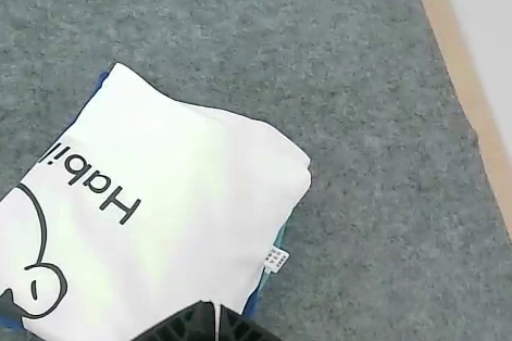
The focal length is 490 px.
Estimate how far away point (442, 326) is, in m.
0.405
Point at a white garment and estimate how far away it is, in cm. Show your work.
Location: (162, 199)
Opposite edges: (33, 168), (256, 285)
Span in pixels = √((256 - 33)² + (285 - 168)²) = 252 px
Real span ≈ 13.9 cm
Distance = focal length · real span / span in pixels = 490 · 13.9 / 252 = 27.0 cm
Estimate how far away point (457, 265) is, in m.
0.426
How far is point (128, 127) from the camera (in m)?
0.292
